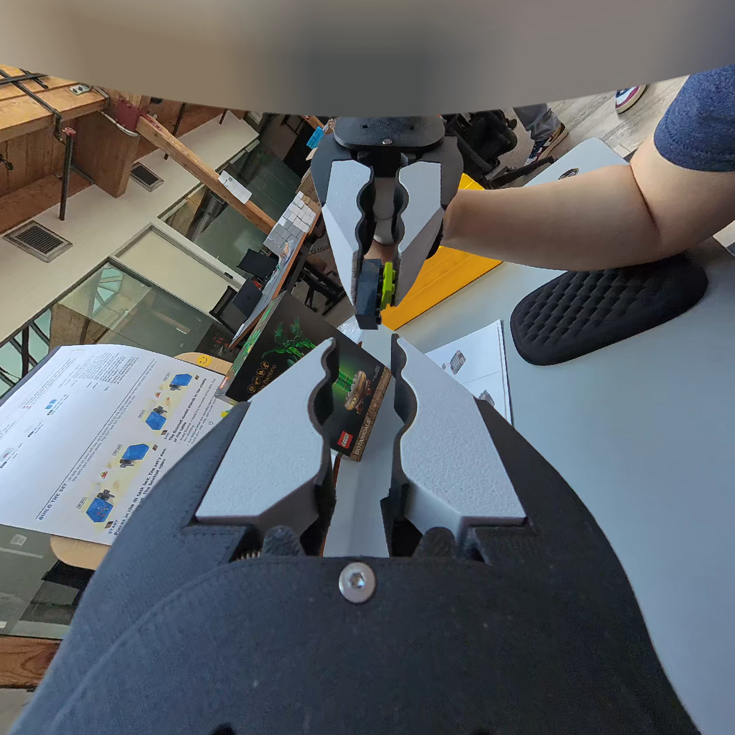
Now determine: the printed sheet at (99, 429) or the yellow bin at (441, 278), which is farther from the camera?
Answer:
The yellow bin.
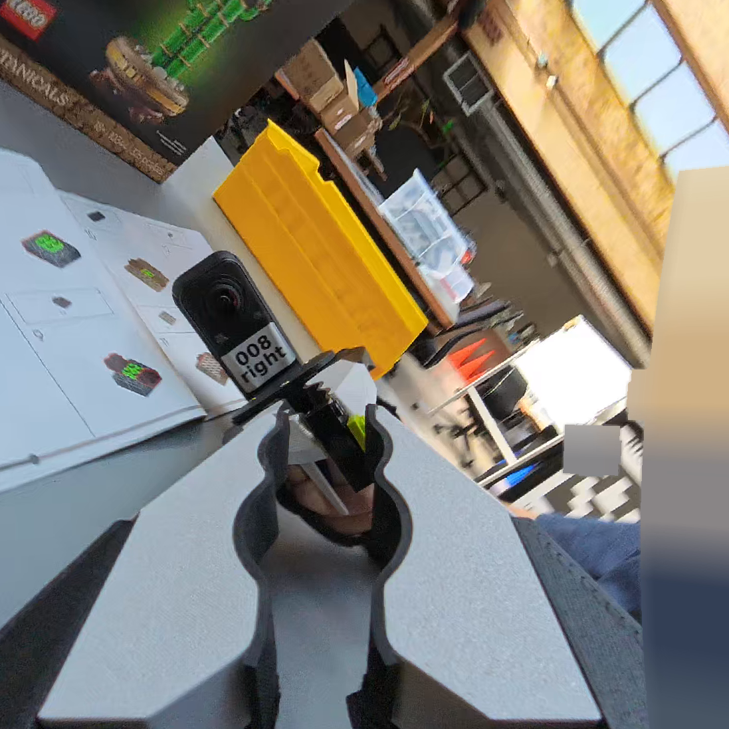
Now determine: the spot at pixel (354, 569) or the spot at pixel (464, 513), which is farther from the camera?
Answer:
The spot at pixel (354, 569).
